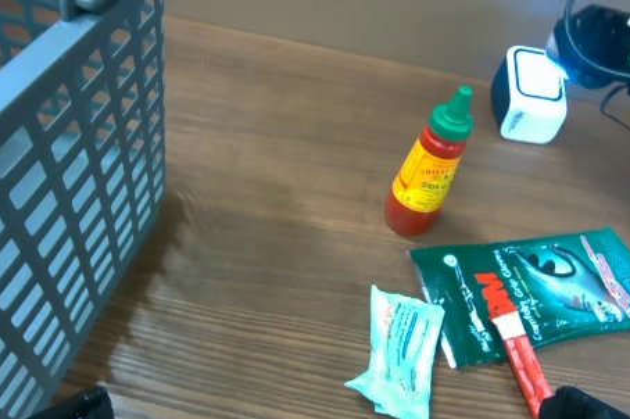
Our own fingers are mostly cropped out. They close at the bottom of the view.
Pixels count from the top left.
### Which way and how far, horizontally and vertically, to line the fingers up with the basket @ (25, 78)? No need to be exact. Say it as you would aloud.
thirteen centimetres to the left, five centimetres up

